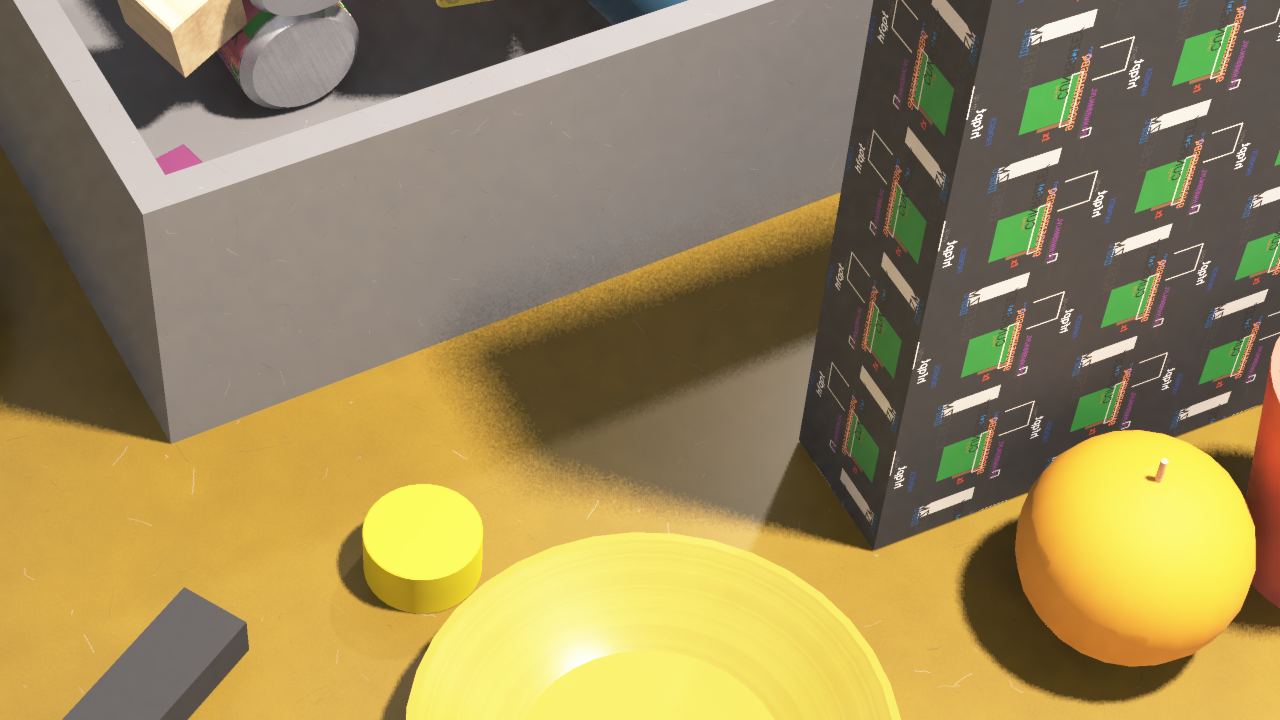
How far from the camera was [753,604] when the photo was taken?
34.60 inches

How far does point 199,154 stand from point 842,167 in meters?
0.259

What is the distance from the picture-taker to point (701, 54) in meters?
0.931

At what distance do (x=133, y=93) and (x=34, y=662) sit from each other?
0.279 m

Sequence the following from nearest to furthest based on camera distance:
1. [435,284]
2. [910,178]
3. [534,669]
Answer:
[910,178], [534,669], [435,284]

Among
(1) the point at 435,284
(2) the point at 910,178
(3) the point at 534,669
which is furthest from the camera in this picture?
(1) the point at 435,284

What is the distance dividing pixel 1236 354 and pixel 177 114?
0.432m

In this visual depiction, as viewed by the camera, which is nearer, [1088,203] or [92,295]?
[1088,203]

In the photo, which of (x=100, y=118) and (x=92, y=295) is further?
(x=92, y=295)

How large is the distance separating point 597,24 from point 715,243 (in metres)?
0.133

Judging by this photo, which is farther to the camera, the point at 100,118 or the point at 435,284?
the point at 435,284

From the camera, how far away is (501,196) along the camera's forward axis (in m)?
0.929

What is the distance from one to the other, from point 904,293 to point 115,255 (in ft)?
0.924

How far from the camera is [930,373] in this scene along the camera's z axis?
2.786 feet

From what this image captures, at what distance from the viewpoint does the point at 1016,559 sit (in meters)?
0.884

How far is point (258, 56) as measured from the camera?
3.313ft

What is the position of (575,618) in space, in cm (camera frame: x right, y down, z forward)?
(-2.2, 8.9, 87.7)

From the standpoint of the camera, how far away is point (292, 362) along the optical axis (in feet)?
3.064

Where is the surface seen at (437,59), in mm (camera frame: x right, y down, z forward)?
(-85, -126, 1071)

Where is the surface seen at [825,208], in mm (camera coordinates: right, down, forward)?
(75, -61, 1031)

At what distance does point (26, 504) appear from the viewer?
909 mm

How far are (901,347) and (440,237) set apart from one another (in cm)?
18.4

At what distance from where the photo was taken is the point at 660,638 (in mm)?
880
